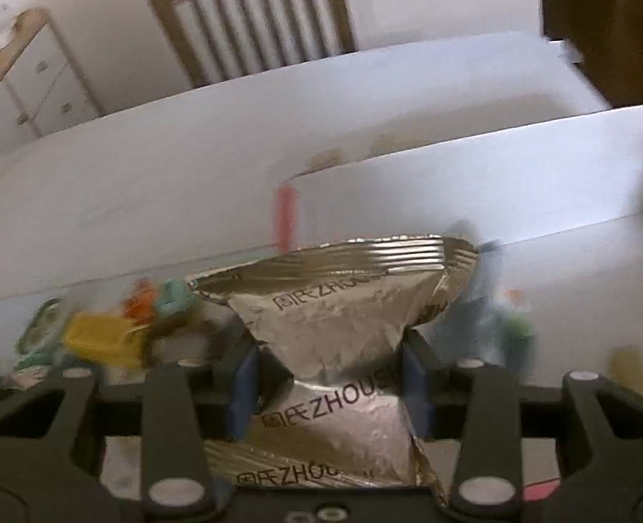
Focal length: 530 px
* **camera depth of pixel (589, 212):** 366mm
* **real distance pixel (164, 248) to pixel (473, 5):** 1145mm
* **the silver foil pouch at (337, 301) depth estimate:** 140mm
